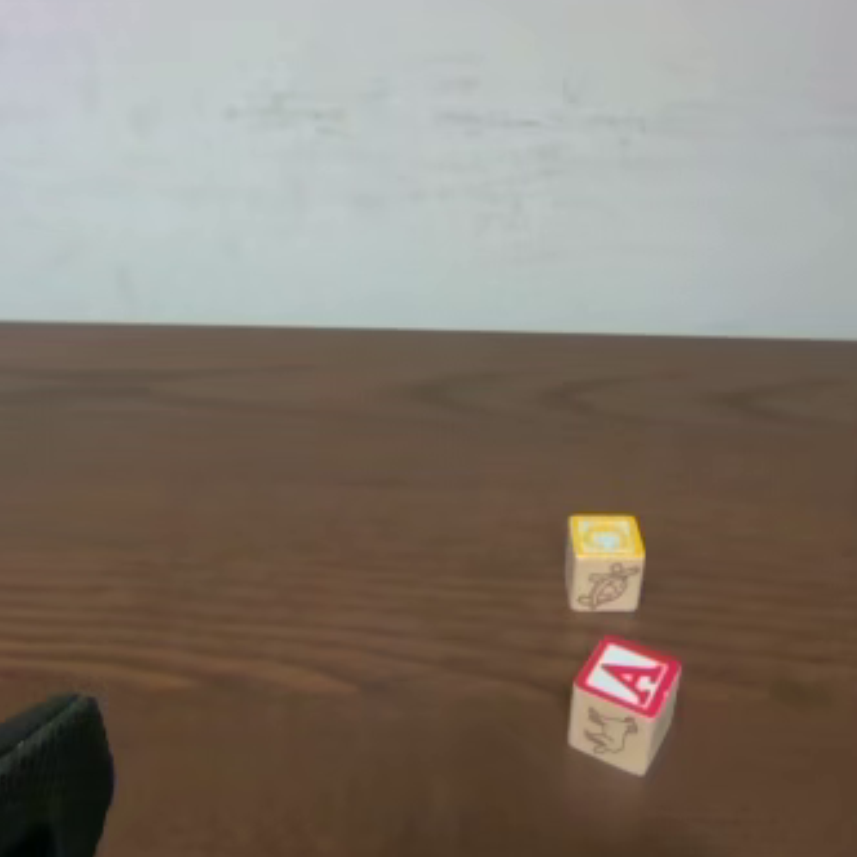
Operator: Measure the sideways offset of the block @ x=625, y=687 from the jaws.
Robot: For the block @ x=625, y=687: 1.9 in to the right.
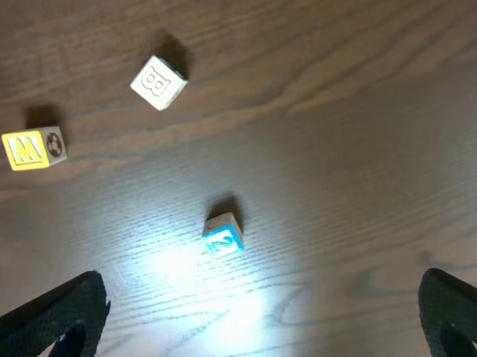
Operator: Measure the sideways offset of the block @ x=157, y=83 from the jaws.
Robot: For the block @ x=157, y=83: 3.1 in to the left.
